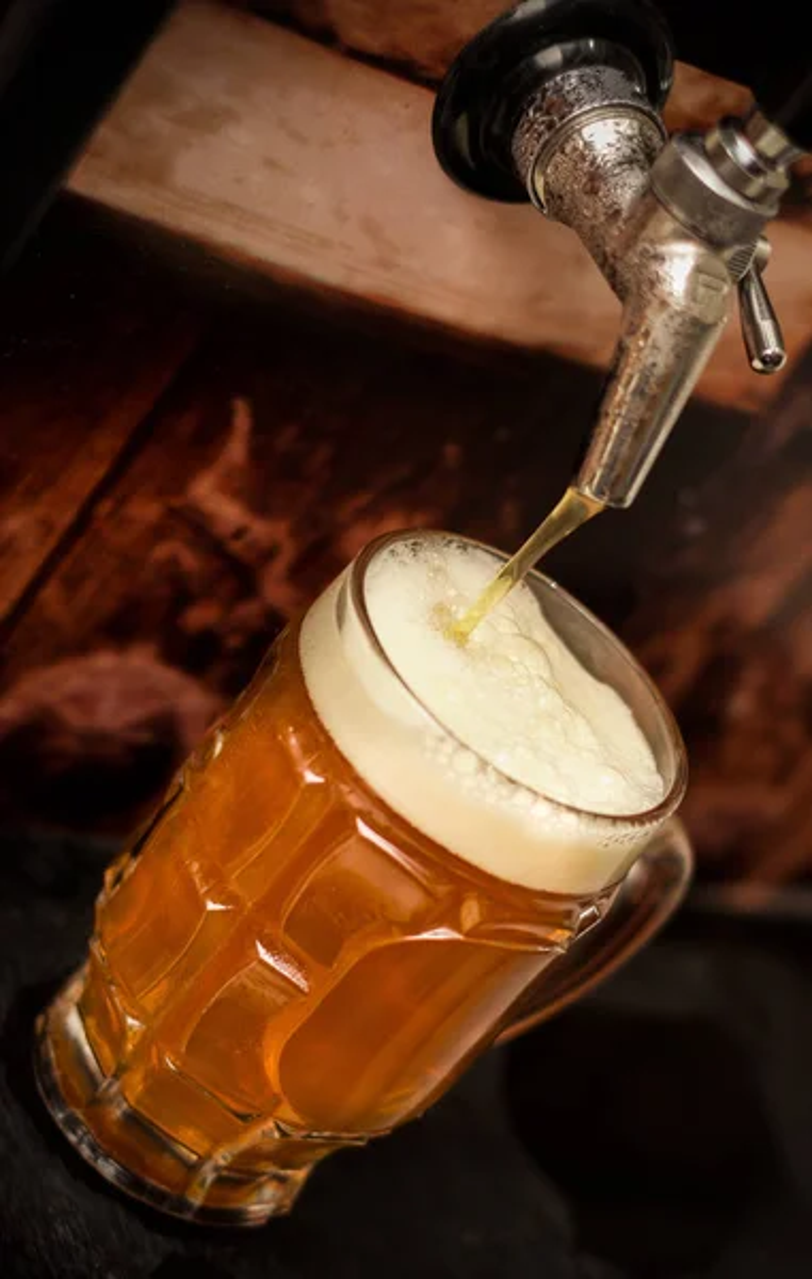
Measured from the camera, the glass beer mug @ column 337, row 917 is 44.9 centimetres away.
The camera sees the base of mug @ column 141, row 1137 at a depth of 49.9 centimetres.
The additional distance from the camera to the spot at column 244, row 452, beyond the metal tap lever @ column 759, row 318, is 9.3 centimetres.
